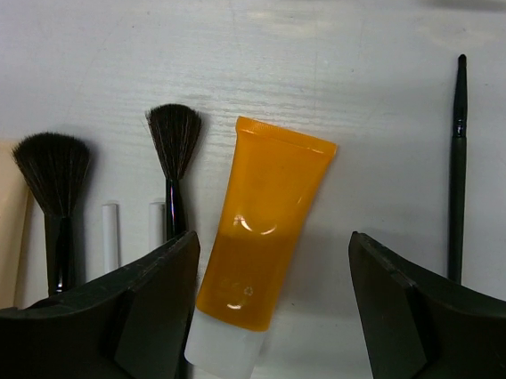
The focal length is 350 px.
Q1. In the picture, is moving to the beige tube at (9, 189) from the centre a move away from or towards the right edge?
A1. Away from

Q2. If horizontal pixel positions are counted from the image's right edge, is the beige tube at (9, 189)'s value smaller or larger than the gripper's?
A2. Larger

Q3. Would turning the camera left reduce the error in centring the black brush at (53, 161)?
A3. Yes

